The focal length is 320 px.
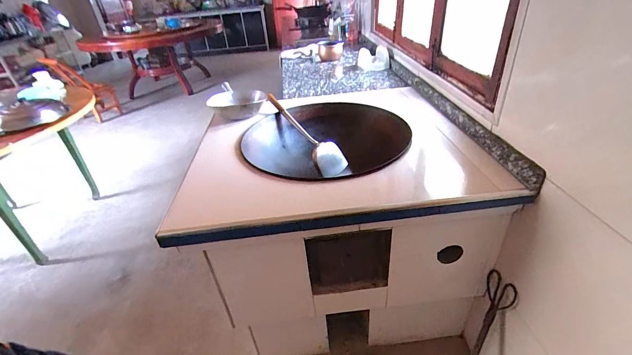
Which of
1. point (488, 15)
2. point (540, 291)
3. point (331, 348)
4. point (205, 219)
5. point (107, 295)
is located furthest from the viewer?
point (107, 295)

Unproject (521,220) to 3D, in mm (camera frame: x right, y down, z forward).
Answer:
(571, 121, 883)

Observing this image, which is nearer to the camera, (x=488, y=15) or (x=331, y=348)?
(x=488, y=15)

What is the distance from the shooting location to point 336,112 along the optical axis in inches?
53.91

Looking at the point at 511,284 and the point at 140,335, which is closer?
the point at 511,284

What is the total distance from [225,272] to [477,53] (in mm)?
1303

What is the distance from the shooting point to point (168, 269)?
182.5 cm

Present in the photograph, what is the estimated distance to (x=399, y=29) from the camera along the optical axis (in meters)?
1.644

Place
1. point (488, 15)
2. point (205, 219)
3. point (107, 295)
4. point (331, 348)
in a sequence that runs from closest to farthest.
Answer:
point (205, 219) < point (488, 15) < point (331, 348) < point (107, 295)

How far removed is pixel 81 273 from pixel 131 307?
473mm

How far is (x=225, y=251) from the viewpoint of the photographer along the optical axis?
82.8 centimetres

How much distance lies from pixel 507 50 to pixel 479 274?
0.663m

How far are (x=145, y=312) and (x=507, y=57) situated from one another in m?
1.783

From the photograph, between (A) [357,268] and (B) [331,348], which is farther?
(B) [331,348]

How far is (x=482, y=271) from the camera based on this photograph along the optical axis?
3.274 feet

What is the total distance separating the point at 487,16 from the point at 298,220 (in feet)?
3.453

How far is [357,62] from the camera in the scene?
193.0cm

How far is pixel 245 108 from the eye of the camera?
1236mm

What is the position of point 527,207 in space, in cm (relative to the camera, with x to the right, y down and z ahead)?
(57.2, 8.2, 86.0)

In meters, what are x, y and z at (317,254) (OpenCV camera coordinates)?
(0.005, 0.221, 0.913)

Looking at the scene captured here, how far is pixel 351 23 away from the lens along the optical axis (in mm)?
2291

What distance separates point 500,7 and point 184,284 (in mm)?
1895

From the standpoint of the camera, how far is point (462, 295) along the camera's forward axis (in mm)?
1074
